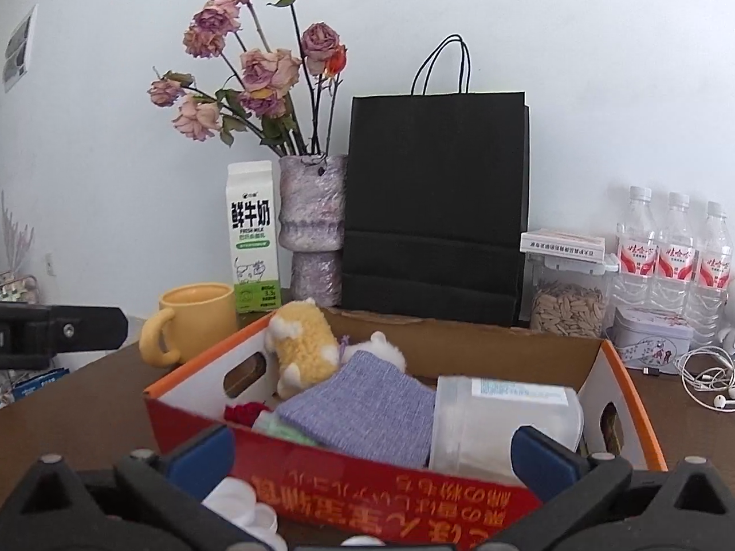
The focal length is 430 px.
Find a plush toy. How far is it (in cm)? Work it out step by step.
Position in the image: (378, 345)
Edges: (348, 346), (401, 353)
Apparent span = √((401 - 348)² + (353 - 346)²) = 53 px
Real span ≈ 5.2 cm
Distance = focal length × real span / apparent span = 430 × 5.2 / 53 = 42.2 cm
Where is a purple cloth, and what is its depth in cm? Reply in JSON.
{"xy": [372, 412], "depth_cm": 32.2}
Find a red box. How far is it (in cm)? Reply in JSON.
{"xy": [311, 484], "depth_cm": 23.0}
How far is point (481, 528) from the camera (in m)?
0.205
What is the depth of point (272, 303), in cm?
66.0
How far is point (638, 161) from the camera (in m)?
0.499
